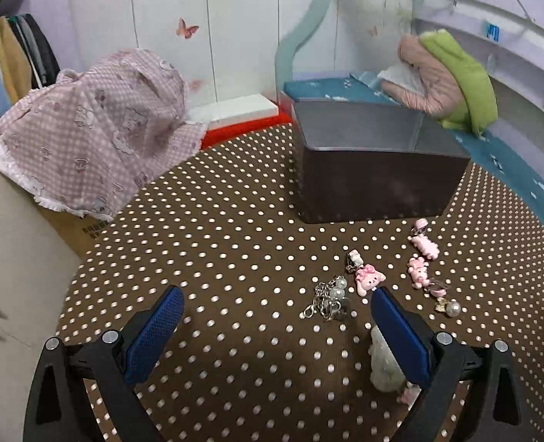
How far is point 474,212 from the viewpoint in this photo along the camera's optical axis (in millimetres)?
184

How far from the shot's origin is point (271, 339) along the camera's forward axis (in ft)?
0.42

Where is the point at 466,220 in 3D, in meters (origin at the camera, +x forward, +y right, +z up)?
(0.178, 0.194, 0.000)

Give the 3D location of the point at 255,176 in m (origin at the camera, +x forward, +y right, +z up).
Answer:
(0.232, -0.017, 0.044)

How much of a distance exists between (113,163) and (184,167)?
46.5cm

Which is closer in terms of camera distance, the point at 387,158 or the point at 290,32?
the point at 387,158

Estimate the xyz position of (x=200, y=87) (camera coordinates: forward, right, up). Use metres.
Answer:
(1.171, -0.417, 0.773)

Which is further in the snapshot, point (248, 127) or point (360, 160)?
point (248, 127)

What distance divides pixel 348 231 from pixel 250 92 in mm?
1390

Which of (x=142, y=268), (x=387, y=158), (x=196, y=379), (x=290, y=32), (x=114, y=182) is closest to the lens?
(x=196, y=379)

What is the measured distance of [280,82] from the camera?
1.28m

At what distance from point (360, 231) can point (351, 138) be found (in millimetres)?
74

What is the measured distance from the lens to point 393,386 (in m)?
0.09

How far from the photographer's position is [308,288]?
0.15m

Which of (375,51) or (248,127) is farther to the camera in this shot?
(375,51)

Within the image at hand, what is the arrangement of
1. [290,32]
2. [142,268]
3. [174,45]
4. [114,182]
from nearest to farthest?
[142,268] < [114,182] < [174,45] < [290,32]

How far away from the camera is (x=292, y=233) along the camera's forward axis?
0.18 meters

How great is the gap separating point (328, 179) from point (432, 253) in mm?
101

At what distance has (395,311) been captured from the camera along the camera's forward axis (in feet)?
0.28

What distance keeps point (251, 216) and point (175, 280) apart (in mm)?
80

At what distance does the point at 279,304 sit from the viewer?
14.4 centimetres

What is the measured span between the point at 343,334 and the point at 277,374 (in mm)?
47

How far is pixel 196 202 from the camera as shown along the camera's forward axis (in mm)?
211
